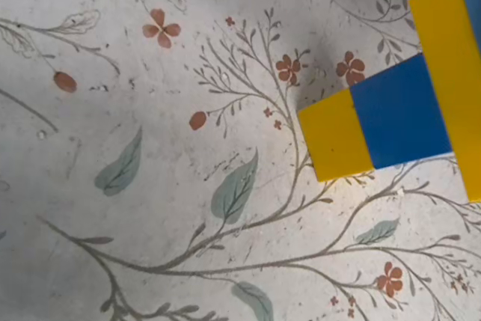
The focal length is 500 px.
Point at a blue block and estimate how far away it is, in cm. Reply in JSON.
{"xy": [398, 110], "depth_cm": 17.7}
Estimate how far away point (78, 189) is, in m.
0.174
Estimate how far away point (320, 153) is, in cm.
21.7
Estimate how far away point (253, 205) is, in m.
0.208
